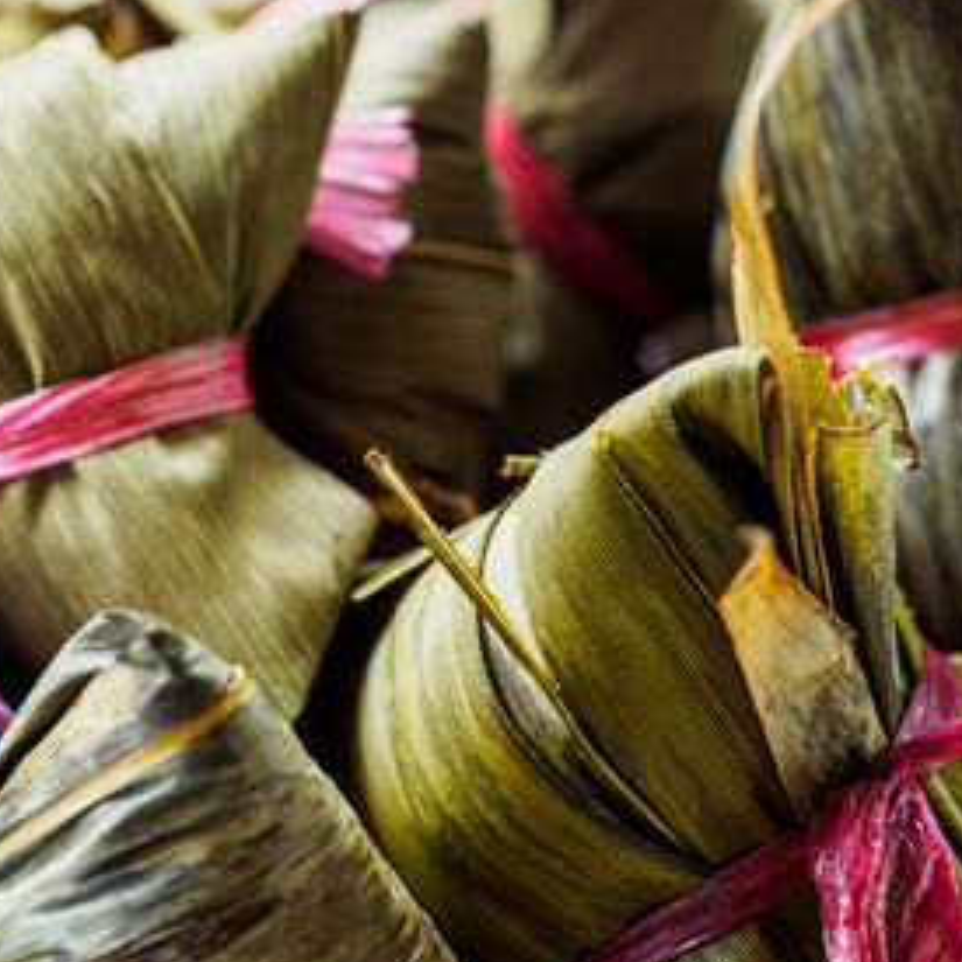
Along the camera's depth axis, how much farther is the pink plastic string located at <568, 229> than the surface at <603, 886>? Use centimeters. No need to be exact. Return JSON.
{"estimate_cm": 11}

What distance is the wrapped rice dumpling located at <162, 900> from the camera at? Use centimeters. No need to be exact. Return JSON.
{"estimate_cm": 18}

Please compute the straight-line distance between the wrapped rice dumpling located at <162, 900> and the pink plastic string located at <568, 229>. Use centimeters. No need to be exact. Return JSON.
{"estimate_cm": 16}

